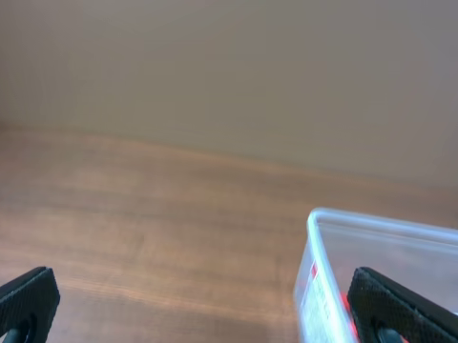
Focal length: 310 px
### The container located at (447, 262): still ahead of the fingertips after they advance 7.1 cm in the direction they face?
Yes

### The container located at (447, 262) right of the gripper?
Yes

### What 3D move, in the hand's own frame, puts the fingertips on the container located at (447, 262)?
Right 24.6 cm, down 14.7 cm, forward 16.9 cm

